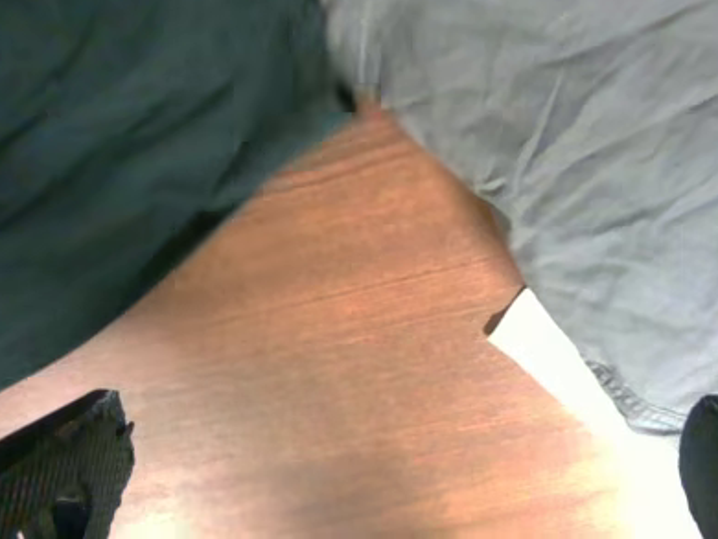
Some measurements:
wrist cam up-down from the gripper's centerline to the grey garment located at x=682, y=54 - Up 0.018 m
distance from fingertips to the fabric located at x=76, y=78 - 0.341 m
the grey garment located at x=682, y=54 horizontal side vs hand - Right
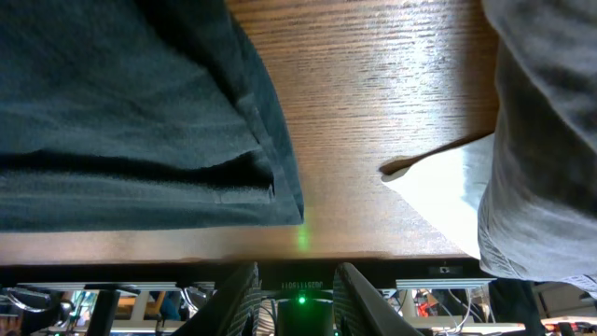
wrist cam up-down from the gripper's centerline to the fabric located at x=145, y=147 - Up 0.026 m
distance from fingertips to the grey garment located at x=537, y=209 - 0.070 m
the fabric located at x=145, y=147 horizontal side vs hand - Left
